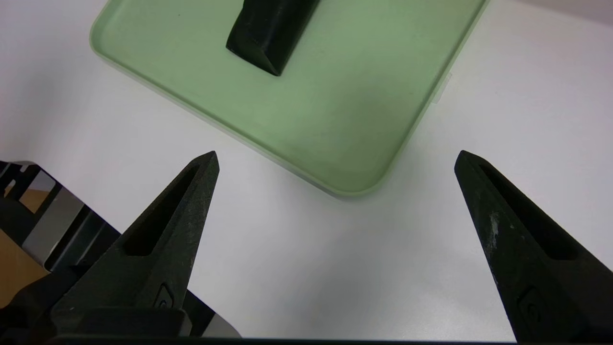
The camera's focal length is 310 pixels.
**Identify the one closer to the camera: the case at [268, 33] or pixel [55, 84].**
Pretty sure it's the case at [268, 33].

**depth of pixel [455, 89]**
Around 10.4 inches.

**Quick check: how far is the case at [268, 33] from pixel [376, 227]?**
Just about 7.6 inches.

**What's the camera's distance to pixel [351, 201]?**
Roughly 10.4 inches from the viewpoint.

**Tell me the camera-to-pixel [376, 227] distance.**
Estimated at 10.0 inches.

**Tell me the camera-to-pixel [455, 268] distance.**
Looks like 9.3 inches.

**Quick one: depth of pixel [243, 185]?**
Roughly 11.4 inches from the viewpoint.

